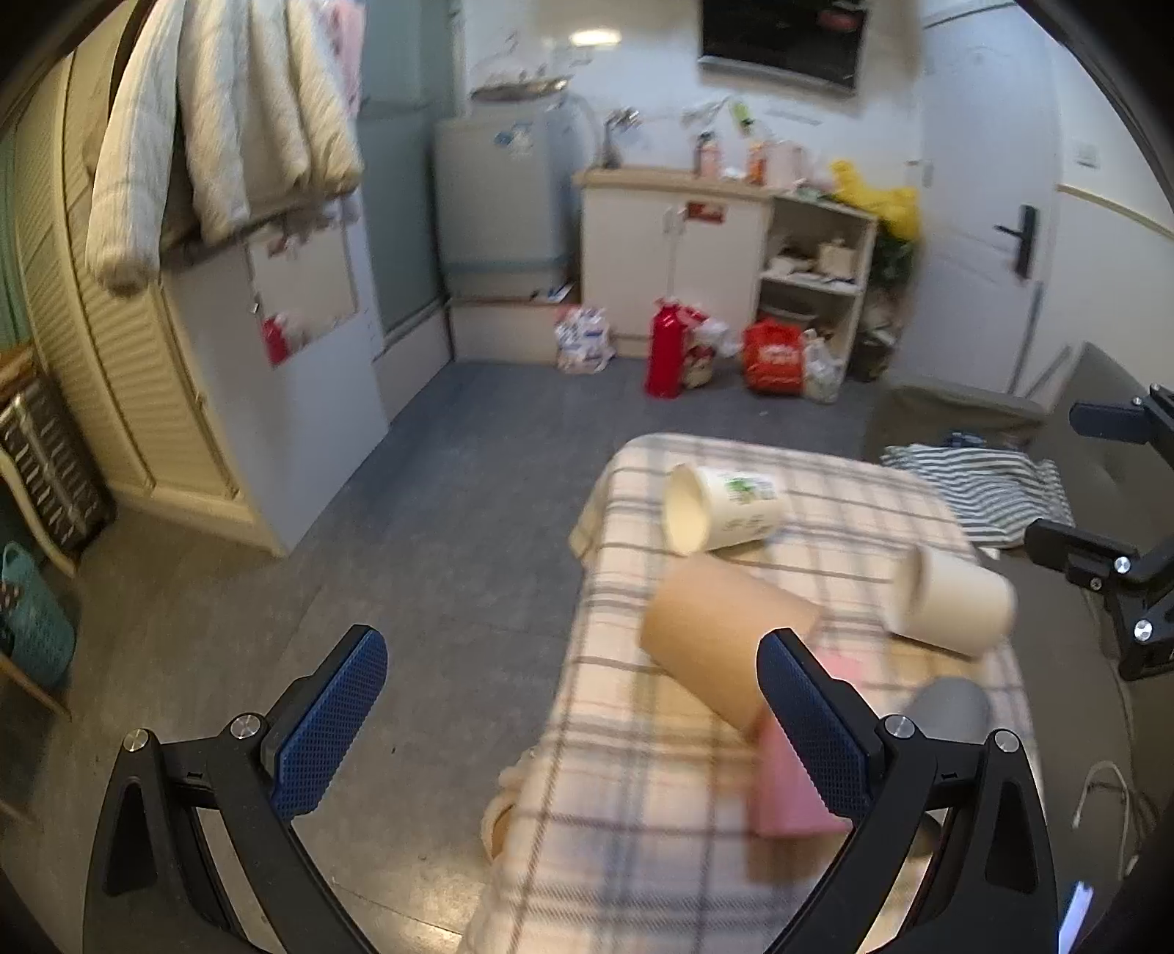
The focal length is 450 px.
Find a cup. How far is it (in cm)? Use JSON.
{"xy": [715, 508], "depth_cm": 30.7}
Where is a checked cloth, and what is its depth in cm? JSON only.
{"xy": [629, 846], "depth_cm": 18.9}
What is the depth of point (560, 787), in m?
0.217
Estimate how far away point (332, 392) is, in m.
1.135
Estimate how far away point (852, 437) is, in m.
1.456
